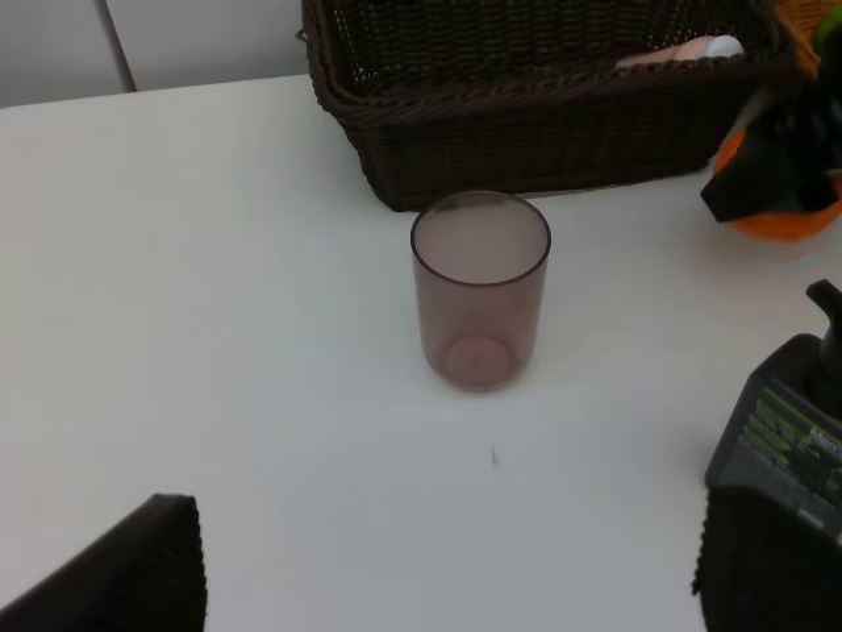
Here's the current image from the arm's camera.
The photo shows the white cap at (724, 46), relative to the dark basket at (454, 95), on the right.
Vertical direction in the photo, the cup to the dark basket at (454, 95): up.
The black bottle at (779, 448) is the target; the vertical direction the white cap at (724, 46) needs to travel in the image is down.
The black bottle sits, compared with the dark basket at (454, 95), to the right in the photo.
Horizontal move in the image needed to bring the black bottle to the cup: left.
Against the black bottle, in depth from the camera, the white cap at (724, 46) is farther.
